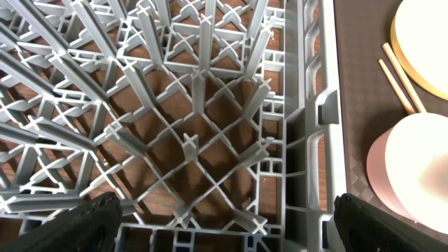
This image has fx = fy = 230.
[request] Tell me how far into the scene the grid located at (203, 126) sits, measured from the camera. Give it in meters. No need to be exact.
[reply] approximately 0.26 metres
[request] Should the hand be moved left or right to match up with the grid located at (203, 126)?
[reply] left
